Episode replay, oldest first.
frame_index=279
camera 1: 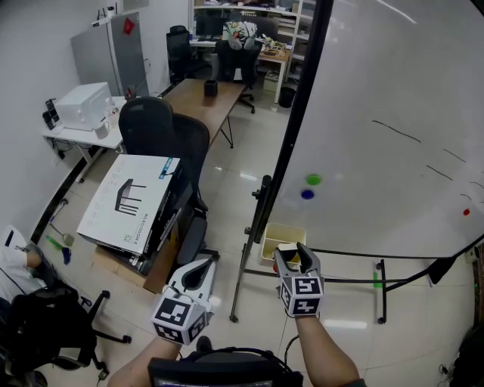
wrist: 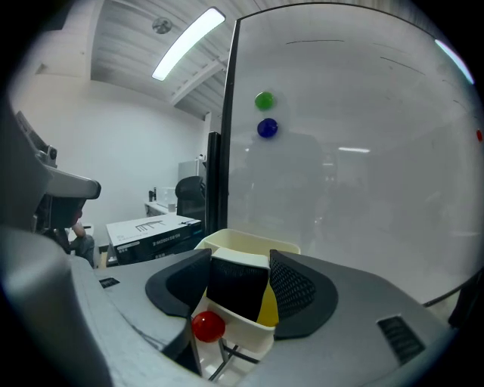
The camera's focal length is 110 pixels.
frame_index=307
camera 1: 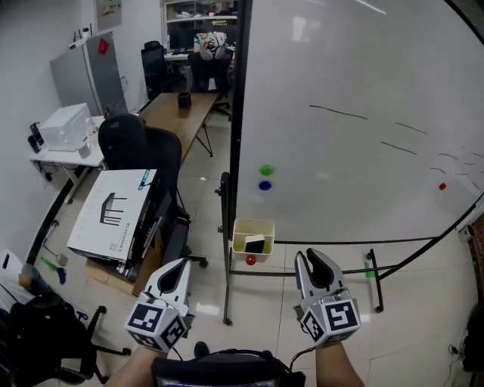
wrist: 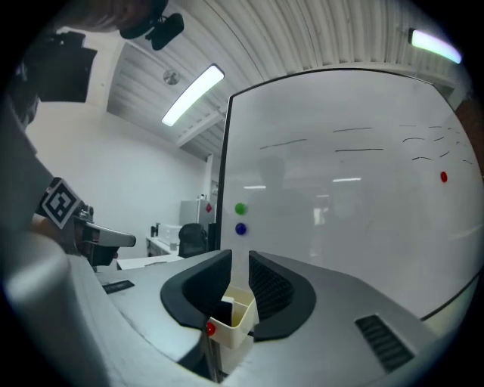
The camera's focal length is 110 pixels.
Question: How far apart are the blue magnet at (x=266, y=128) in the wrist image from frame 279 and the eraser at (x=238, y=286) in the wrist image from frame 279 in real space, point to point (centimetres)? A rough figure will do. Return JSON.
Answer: {"result_cm": 20}

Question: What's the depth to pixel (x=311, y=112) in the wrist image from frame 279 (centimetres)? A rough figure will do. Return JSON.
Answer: {"result_cm": 13}

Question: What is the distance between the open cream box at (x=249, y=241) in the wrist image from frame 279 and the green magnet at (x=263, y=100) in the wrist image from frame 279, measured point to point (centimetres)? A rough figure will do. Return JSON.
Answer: {"result_cm": 23}

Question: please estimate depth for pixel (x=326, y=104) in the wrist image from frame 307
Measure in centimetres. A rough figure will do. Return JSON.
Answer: {"result_cm": 25}

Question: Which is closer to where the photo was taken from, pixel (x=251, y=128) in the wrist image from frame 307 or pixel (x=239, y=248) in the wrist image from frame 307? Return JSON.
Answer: {"result": "pixel (x=239, y=248) in the wrist image from frame 307"}

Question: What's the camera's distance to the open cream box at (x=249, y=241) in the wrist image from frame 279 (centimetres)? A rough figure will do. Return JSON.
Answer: {"result_cm": 18}

